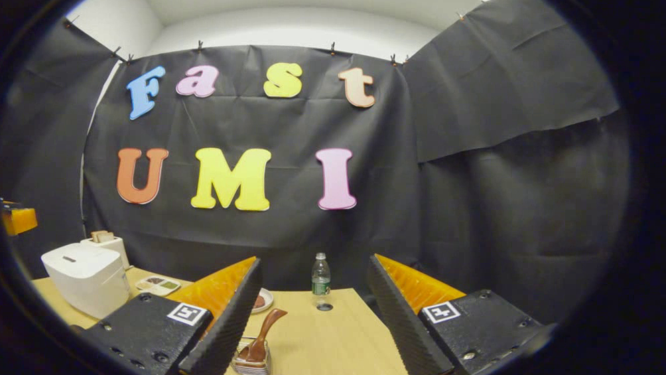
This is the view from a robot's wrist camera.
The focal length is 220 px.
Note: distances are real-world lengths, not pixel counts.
I want to know how far the point at <367, 323> is from the point at <184, 179>. Tell me briefly.
Answer:
996 millimetres or so.
Tell me which of the point at <184, 179> and the point at <239, 50> is more distant from the lens. Tell me briefly.
Answer:
Looks like the point at <239, 50>.
quick check: the point at <378, 25> or the point at <324, 91> closer to cam? Tell me briefly.
Answer:
That's the point at <324, 91>.
For this image, is the point at <308, 206> less than 2000 millimetres away from the camera? (yes/no)
Answer:
Yes
Let me know whether the point at <398, 63> is farther from the camera than 2800 millimetres. (yes/no)
Answer:
No
